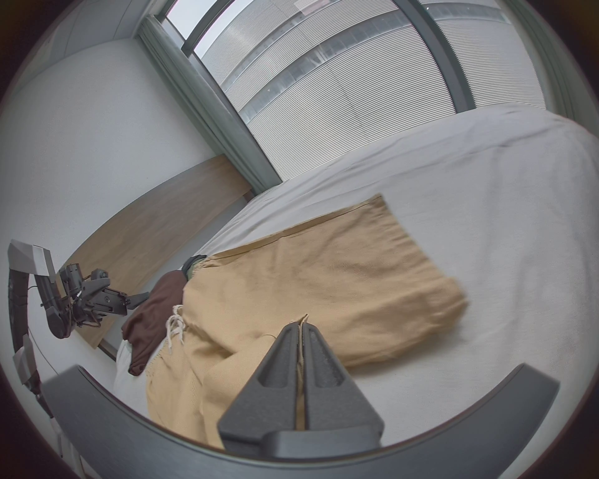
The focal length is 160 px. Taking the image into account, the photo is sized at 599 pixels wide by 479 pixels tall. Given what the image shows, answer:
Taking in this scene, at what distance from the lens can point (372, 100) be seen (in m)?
0.717

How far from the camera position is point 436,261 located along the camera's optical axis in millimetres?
120

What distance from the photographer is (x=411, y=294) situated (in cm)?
9.2

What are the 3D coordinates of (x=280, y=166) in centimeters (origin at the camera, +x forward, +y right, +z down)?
(120.6, -14.3, -57.7)

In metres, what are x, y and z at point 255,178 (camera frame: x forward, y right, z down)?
(1.237, -0.351, -0.490)

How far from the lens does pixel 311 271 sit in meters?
0.213

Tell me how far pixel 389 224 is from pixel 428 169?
0.180 metres

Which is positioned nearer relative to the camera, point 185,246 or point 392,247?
point 392,247

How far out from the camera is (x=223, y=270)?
1.144 ft

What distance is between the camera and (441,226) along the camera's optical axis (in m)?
0.144

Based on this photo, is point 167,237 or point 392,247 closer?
point 392,247

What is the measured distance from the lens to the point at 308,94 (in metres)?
0.815

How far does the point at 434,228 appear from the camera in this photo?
0.148 meters

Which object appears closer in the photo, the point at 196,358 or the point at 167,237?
the point at 196,358

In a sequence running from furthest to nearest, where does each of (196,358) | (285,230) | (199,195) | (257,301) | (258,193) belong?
1. (258,193)
2. (199,195)
3. (285,230)
4. (257,301)
5. (196,358)

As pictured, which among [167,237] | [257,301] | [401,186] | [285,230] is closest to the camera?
[257,301]

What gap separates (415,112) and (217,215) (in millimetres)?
1435

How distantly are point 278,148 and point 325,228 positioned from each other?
43.55 inches

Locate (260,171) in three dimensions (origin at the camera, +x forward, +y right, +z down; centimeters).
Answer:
(118.4, -29.6, -53.0)

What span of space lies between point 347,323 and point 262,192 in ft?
4.373

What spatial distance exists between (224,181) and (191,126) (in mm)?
618

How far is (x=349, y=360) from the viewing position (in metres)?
0.090

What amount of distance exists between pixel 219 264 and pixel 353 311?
1.226 ft
